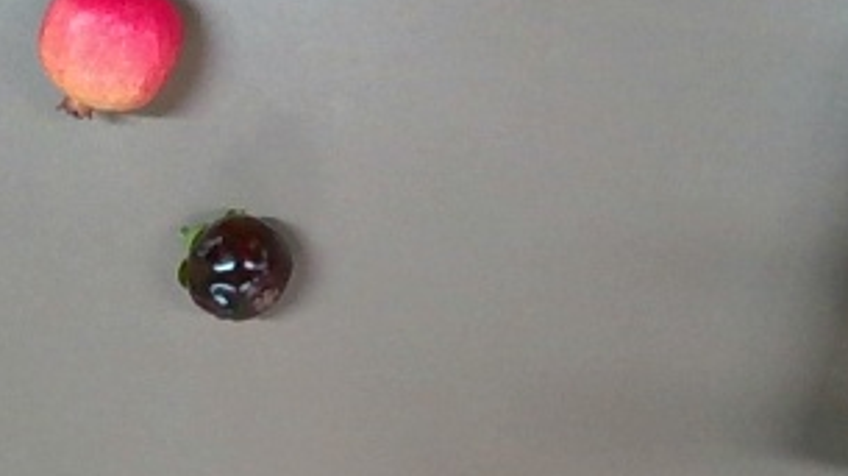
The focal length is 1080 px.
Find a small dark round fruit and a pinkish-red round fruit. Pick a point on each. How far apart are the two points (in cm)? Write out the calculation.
Small dark round fruit: at (240, 257), depth ≈ 60.6 cm
Pinkish-red round fruit: at (109, 34), depth ≈ 56.9 cm
Difference in the image plane ≈ 13.3 cm
Depth difference = 60.6 - 56.9 = 3.7 cm
Distance = √(difference in the image plane² + depth difference²) = √(13.3² + 3.7²) = 13.8 cm
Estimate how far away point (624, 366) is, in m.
0.653
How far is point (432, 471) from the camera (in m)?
0.671
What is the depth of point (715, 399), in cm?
65.4
